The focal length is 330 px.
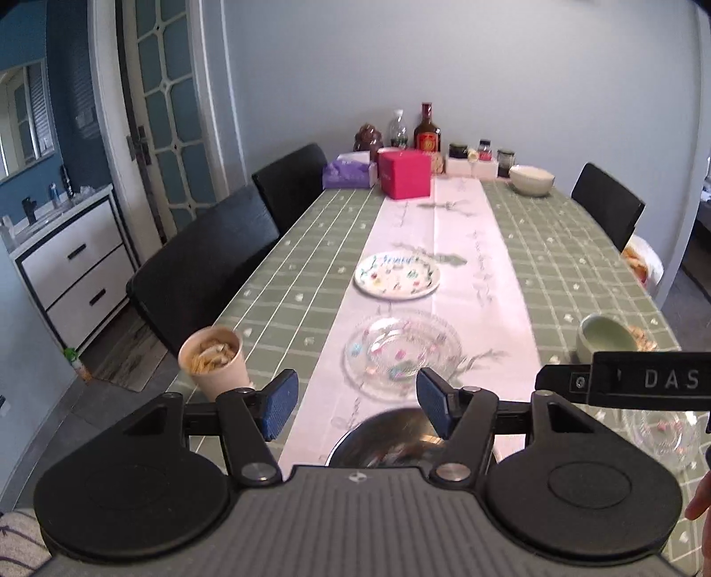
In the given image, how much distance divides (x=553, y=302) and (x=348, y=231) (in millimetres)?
453

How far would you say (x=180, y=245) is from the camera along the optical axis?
0.50 metres

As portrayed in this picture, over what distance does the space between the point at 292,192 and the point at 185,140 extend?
3.370 ft

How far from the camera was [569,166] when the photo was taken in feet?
3.33

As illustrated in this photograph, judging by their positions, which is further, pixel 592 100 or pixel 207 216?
pixel 592 100

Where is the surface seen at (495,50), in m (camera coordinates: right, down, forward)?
(0.481, -0.854, 0.840)

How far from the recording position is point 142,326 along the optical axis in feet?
5.35

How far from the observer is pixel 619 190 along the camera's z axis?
2.155 ft

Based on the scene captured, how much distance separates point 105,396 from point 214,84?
1.51 metres

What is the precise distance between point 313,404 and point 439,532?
1.130ft

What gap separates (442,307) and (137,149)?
76.13 inches

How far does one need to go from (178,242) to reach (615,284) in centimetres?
81.7

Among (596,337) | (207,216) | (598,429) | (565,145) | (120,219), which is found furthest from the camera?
(120,219)

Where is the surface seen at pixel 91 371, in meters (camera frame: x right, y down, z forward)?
(-1.437, 0.407, 1.335)

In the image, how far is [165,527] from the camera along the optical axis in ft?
0.12

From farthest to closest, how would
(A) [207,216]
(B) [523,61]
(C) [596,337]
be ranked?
(B) [523,61], (A) [207,216], (C) [596,337]

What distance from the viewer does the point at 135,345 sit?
1.50 metres

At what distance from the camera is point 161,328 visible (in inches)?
15.93

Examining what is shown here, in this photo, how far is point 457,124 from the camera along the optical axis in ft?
3.40

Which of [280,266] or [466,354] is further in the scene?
[280,266]

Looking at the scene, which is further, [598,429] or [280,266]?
[280,266]

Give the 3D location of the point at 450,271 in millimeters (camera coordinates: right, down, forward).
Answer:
(167, -44, 575)

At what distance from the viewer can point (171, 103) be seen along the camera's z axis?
1.30 m
